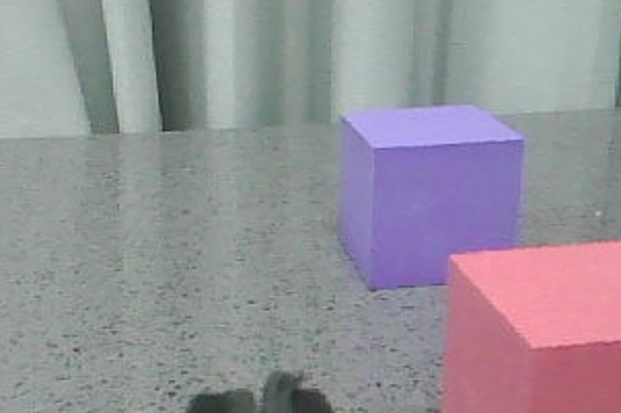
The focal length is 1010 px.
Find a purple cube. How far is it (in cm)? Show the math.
Pixel: (428, 175)
Edge pixels: (342, 197), (521, 197)
Size in pixels = 521 - 342 = 179 px
Physical size ≈ 7.5 cm
Depth = focal length · physical size / size in pixels = 1010 · 7.5 / 179 = 42.3 cm
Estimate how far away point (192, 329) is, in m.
0.375
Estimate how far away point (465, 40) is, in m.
0.684
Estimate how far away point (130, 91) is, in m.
0.646
